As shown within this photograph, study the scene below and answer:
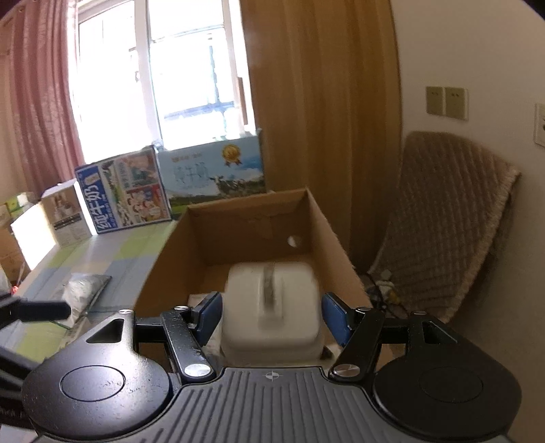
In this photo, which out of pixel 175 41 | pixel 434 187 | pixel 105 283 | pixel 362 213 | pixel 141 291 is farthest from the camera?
pixel 175 41

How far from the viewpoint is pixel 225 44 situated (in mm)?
1229

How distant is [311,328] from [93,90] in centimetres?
194.2

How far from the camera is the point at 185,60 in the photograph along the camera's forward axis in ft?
4.63

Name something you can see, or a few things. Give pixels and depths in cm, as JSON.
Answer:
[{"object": "white plug adapter", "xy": [272, 313], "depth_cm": 11.6}]

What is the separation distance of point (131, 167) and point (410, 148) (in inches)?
30.69

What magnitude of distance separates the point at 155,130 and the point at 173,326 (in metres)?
1.77

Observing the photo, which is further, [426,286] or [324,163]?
[324,163]

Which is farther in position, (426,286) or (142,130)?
(142,130)

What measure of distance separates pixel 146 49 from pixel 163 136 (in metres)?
0.66

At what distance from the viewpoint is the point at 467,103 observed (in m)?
0.41

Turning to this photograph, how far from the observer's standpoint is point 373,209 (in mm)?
861

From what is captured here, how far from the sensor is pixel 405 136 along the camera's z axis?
2.352 feet

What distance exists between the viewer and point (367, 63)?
61.3 centimetres

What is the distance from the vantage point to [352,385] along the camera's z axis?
0.05m

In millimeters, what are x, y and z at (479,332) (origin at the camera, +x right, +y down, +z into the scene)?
(563, 262, 479)

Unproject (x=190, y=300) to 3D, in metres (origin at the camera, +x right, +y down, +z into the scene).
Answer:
(-0.114, 0.094, 0.350)

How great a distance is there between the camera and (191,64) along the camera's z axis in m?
1.44
